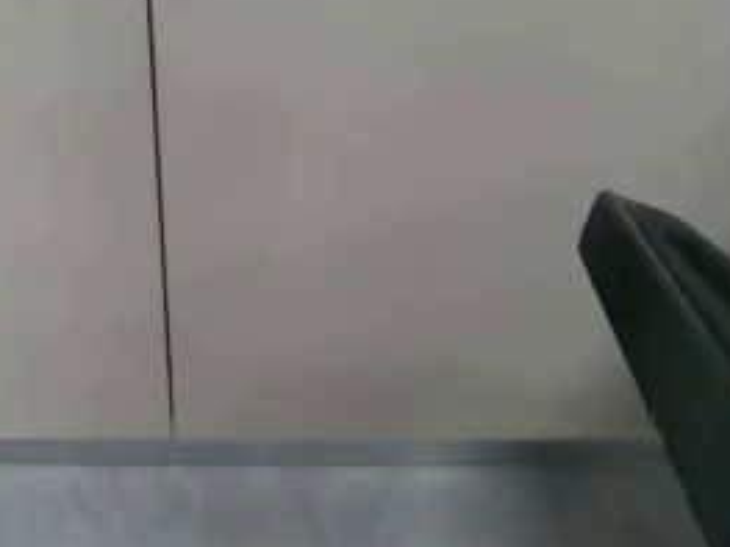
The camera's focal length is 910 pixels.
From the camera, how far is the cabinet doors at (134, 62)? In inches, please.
Looks like 19.4 in.
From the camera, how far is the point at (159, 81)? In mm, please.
The depth is 505 mm.
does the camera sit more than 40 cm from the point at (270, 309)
yes
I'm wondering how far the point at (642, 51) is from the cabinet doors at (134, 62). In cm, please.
About 28.6 cm.
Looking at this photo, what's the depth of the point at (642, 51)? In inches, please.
That's 21.3 in.
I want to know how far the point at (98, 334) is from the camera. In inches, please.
Close to 25.6 in.
